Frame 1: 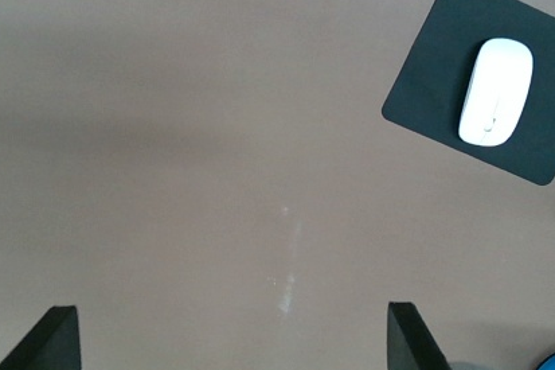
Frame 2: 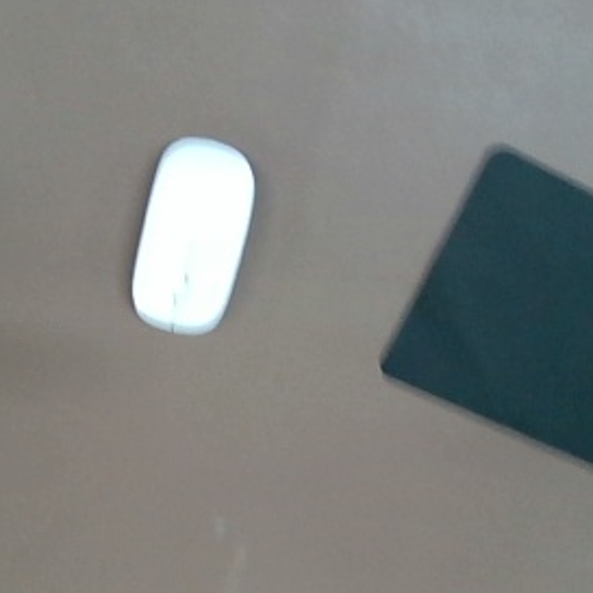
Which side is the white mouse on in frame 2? left
